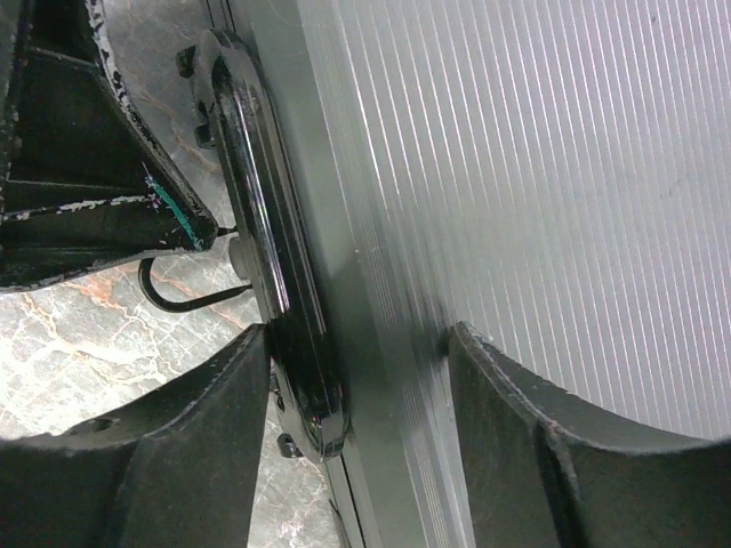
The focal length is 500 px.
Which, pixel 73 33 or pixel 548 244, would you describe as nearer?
pixel 73 33

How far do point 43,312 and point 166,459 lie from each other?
0.549 feet

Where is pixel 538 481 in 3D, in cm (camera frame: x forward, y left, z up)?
(7.1, -2.5, -3.0)

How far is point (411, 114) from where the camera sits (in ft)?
0.477

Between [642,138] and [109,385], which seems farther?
[109,385]

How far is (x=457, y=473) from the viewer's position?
0.153 m

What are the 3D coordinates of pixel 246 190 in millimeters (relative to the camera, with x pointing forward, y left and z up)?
(134, 32, 23)

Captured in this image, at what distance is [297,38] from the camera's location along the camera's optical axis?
13.1 cm

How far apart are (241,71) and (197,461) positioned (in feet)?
0.330

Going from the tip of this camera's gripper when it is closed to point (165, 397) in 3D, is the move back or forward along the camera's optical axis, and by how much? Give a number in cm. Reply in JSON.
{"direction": "back", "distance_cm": 6.2}

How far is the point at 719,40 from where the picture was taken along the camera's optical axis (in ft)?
0.626

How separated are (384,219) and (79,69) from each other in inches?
3.29

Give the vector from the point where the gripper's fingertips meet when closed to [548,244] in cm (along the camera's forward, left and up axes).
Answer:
(1.6, -6.3, 2.7)

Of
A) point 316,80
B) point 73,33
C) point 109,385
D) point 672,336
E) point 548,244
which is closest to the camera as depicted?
point 73,33

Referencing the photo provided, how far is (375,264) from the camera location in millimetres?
139

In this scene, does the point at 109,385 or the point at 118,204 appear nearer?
the point at 118,204

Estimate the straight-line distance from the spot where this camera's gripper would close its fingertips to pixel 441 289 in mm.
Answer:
28

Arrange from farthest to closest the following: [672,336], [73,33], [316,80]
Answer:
[672,336] > [316,80] > [73,33]

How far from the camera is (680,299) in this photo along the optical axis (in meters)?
0.187

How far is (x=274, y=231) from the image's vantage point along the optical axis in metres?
0.135

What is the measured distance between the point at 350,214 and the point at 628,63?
0.123 m

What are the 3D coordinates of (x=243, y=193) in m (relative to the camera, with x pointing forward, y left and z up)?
(0.135, 0.033, 0.022)

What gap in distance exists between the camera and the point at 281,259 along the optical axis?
0.136 meters

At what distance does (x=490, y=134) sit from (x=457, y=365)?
2.94 inches

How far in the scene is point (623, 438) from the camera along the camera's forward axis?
0.062 meters

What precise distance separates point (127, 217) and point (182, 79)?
0.091m

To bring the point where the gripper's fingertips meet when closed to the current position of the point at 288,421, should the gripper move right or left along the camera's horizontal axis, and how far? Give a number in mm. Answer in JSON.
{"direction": "left", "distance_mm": 22}
